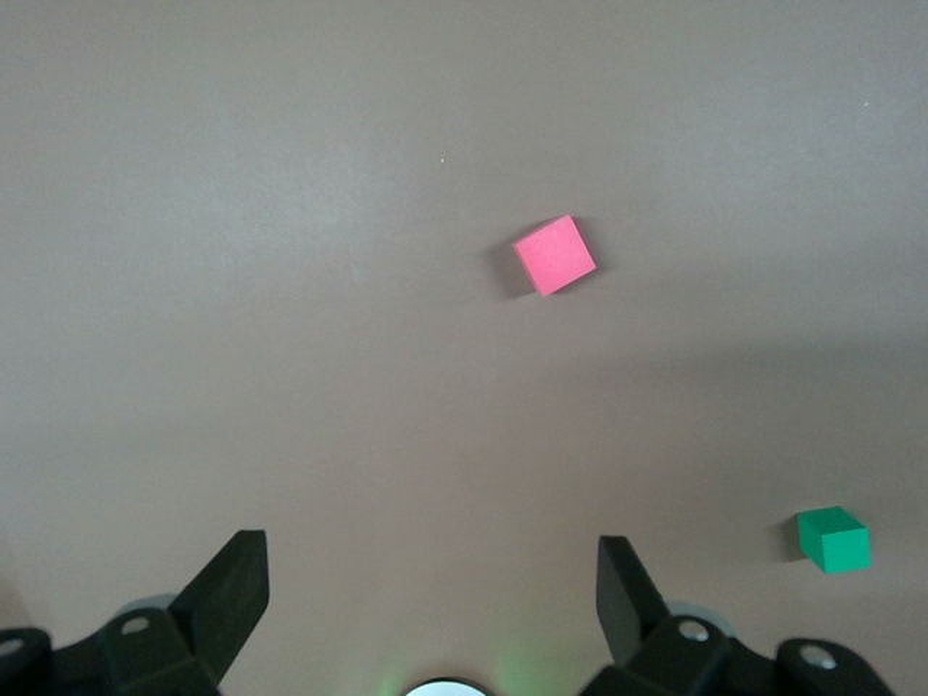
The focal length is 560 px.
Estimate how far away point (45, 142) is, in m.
0.594
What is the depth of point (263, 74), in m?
0.574
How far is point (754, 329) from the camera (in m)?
0.615
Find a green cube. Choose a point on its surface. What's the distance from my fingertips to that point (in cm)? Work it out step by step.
Where the fingertips would meet: pixel (433, 566), depth ≈ 16.4 cm
Green cube: pixel (833, 537), depth ≈ 60.9 cm
Forward = object depth − fingertip depth = 60.9 − 16.4 = 44.5 cm
Right of the fingertips ≈ 40.9 cm
Down from the fingertips ≈ 13.8 cm
Straight-line distance = √(forward² + right² + down²) = √(44.5² + 40.9² + 13.8²) = 62.0 cm
